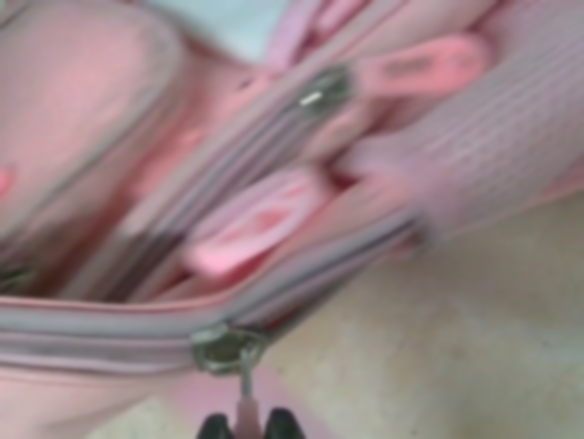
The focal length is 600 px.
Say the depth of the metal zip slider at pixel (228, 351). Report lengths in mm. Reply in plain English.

Around 127mm.

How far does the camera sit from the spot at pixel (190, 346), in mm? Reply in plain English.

130mm from the camera.

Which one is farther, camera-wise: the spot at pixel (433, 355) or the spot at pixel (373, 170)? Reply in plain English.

The spot at pixel (433, 355) is further.

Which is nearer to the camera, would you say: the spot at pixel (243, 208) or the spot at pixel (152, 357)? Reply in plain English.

It's the spot at pixel (152, 357).

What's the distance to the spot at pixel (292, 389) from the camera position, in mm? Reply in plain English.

249mm, roughly.

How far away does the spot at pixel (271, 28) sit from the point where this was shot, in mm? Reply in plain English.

205mm, roughly.

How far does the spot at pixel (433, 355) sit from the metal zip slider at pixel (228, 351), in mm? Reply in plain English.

Somewhere around 130mm.

